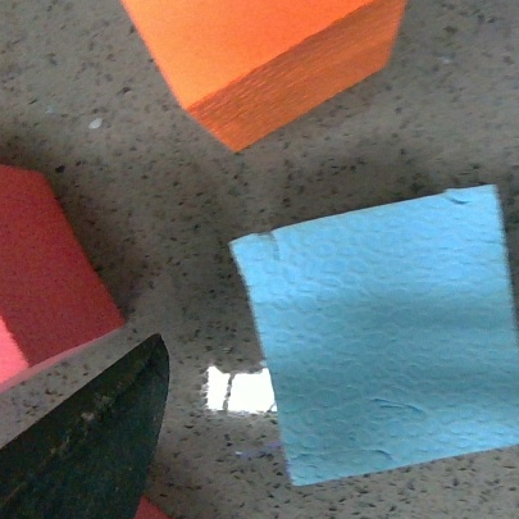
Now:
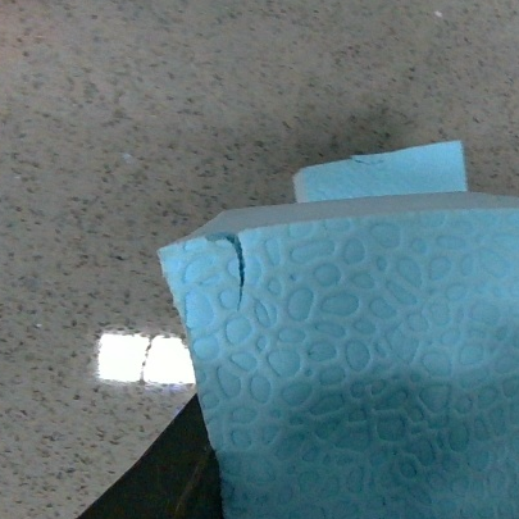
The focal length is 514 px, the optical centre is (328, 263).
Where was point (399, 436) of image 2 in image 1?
moved
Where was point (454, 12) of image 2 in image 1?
out of view
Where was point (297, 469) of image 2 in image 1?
moved
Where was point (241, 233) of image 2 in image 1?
moved
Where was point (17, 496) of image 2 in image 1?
out of view
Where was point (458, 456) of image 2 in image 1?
moved
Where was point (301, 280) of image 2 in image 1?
moved
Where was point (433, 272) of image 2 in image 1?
moved
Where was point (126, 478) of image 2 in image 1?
on the gripper
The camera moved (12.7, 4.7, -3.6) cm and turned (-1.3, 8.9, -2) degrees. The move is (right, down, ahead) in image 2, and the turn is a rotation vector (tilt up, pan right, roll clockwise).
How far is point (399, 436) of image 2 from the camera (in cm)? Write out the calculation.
In image 1: it moved, so can't triangulate
Estimated depth: about 6.9 cm
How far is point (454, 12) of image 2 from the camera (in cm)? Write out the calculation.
In image 1: out of view, so can't triangulate
Estimated depth: about 23.6 cm
